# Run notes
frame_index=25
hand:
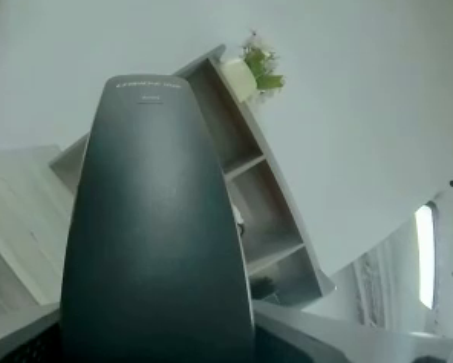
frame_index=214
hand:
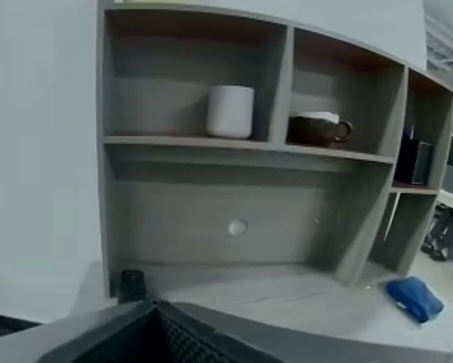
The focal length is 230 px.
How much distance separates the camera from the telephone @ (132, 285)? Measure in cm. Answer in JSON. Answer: {"value_cm": 39.4}
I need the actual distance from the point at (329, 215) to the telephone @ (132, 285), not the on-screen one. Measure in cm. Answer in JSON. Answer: {"value_cm": 54.8}
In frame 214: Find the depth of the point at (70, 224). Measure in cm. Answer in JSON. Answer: {"value_cm": 49.6}
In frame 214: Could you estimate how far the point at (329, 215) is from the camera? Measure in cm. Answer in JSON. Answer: {"value_cm": 66.3}
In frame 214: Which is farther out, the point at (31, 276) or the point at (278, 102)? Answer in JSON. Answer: {"value": "point at (31, 276)"}
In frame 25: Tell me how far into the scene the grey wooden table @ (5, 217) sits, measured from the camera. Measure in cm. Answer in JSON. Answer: {"value_cm": 30.5}
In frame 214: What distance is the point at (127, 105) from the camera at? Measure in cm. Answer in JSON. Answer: {"value_cm": 43.2}
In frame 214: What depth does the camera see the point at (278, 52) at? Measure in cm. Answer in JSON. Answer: {"value_cm": 39.2}
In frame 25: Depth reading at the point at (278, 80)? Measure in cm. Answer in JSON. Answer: {"value_cm": 63.5}
